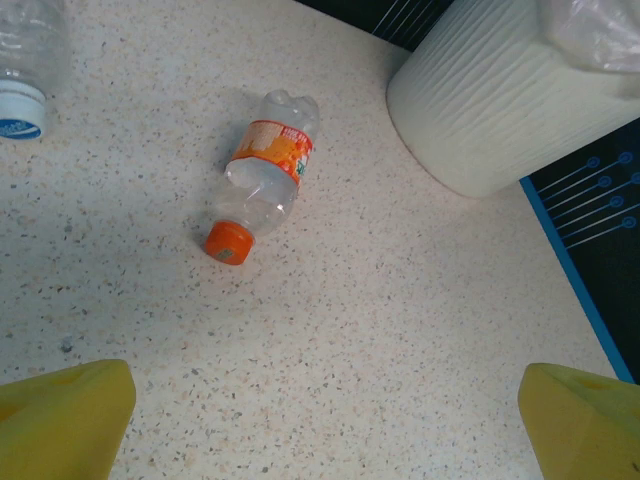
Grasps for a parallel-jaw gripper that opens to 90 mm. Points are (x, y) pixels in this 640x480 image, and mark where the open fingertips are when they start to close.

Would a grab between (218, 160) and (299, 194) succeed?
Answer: Yes

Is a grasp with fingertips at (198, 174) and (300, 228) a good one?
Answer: Yes

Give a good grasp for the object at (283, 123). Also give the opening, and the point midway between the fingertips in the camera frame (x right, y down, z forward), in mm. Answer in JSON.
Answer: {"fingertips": [[215, 153], [303, 196]], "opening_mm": 77, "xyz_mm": [-46, -49, 305]}

